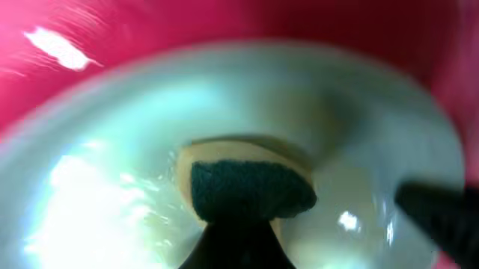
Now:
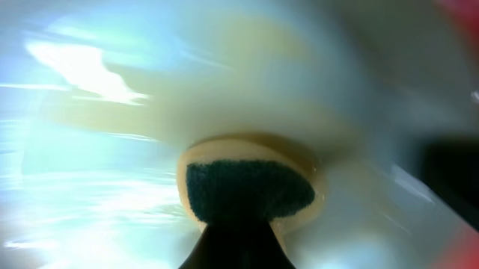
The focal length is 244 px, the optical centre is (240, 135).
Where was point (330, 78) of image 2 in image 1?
[416, 132]
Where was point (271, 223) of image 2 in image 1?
on the gripper
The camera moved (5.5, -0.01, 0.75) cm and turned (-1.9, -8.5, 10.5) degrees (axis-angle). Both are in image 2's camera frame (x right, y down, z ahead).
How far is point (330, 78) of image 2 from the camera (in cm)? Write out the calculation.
Match in image 1: (416, 132)
Lens distortion: small
With the camera's turn undone = (416, 132) rotated by (1.9, 8.5, -10.5) degrees = (474, 83)
Shift in x = 474 - 330 = 144 px
Pixels from centre = 474 - 240 = 234 px
Depth = (focal length × move right - pixels from centre × move ahead) / shift = (244 × 5.5 - 234 × 0.75) / 144 = (1342 - 175.5) / 144 = 1166.5 / 144 = 8.1 cm
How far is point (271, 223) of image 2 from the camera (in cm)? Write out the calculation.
Match in image 1: it moves with the camera, so can't triangulate
Estimated depth ≈ 9.4 cm
